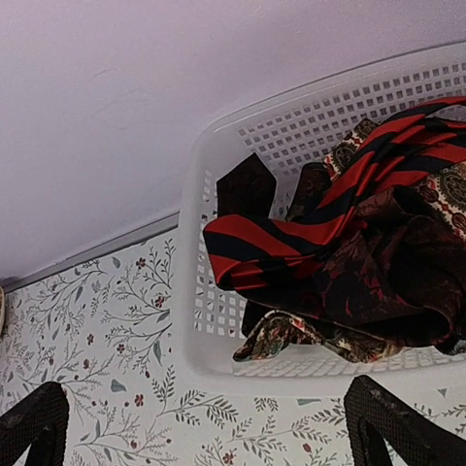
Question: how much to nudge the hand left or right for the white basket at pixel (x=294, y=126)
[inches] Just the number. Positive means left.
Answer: -3

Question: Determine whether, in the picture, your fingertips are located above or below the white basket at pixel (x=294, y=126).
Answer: below

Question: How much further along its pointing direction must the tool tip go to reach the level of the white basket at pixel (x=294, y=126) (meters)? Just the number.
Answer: 0.25

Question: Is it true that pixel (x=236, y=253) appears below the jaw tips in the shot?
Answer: no

